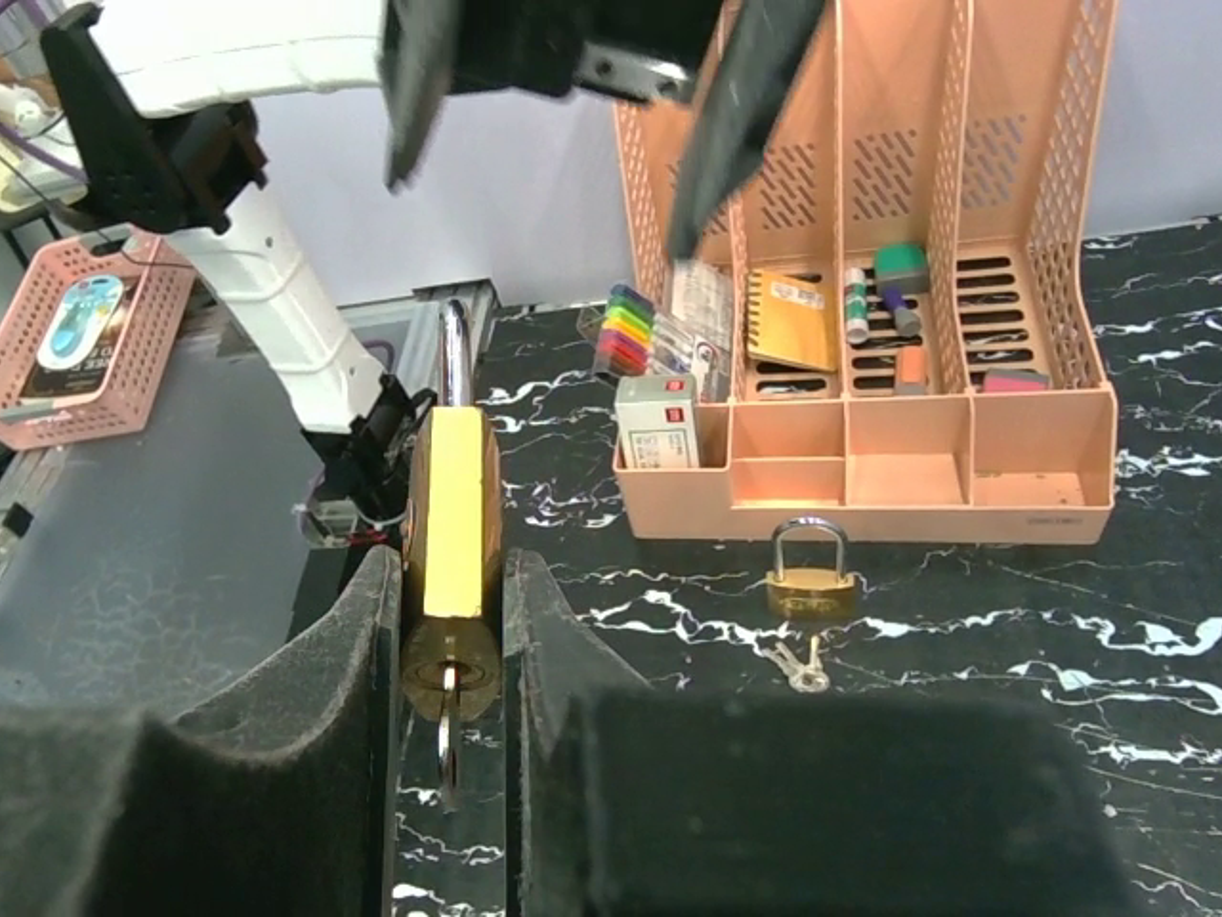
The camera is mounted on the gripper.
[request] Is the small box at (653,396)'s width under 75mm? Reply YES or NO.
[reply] YES
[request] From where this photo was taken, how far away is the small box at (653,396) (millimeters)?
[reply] 590mm, roughly.
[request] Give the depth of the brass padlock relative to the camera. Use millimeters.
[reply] Looks like 561mm.
